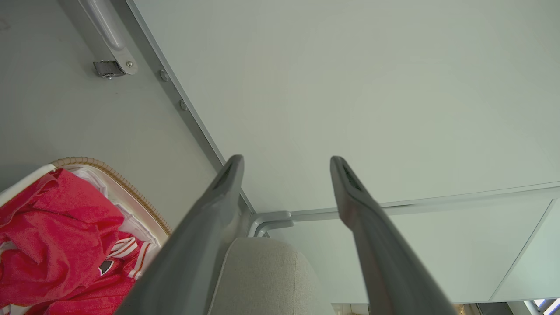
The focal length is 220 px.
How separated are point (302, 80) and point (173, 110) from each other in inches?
17.30

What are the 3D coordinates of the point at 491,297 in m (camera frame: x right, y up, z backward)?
(1.261, -0.886, -1.178)

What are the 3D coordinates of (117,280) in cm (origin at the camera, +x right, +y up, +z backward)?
(-27.9, -22.3, -34.6)

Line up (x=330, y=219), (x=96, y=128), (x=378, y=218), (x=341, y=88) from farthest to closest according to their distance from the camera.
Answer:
(x=330, y=219) → (x=341, y=88) → (x=96, y=128) → (x=378, y=218)

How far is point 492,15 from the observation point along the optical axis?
0.423 m

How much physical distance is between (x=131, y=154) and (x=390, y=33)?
27.62 inches

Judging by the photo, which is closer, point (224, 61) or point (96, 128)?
point (96, 128)

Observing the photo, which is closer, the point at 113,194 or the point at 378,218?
the point at 378,218

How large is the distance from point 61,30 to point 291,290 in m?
0.812

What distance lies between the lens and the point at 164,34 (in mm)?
555

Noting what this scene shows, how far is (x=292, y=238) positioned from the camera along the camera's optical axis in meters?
1.068

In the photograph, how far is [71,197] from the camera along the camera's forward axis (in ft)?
0.965

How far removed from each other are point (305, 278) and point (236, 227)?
1.419 ft

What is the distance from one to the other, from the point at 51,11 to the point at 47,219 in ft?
1.457

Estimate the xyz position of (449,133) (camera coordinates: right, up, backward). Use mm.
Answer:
(497, 48, -616)

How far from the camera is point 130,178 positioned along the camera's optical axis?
522 mm

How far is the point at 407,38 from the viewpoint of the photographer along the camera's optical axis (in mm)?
486

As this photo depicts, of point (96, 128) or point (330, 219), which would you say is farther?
point (330, 219)

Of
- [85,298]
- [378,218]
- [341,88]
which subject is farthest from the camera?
[341,88]

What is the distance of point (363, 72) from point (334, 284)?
1.310 m

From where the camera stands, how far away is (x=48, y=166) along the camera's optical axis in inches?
10.18

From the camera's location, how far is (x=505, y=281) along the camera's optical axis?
1.060 m

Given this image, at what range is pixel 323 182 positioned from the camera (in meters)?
0.815
